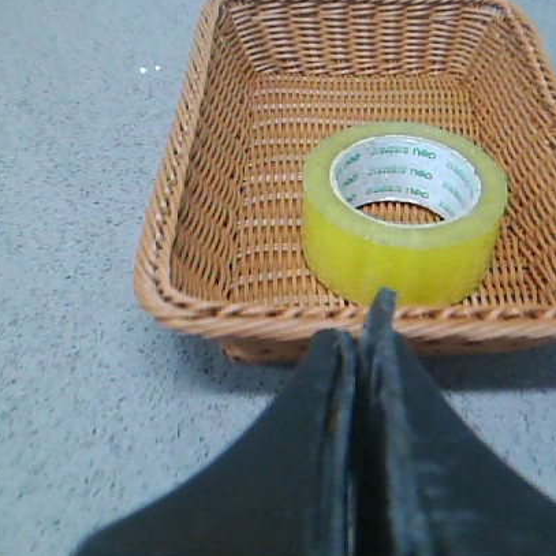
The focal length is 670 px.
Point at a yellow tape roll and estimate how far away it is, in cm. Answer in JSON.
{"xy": [428, 167], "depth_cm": 39.8}
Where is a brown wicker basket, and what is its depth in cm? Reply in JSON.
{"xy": [291, 66], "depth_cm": 54.0}
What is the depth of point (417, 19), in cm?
53.5
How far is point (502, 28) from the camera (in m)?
0.519
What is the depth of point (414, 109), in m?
0.512
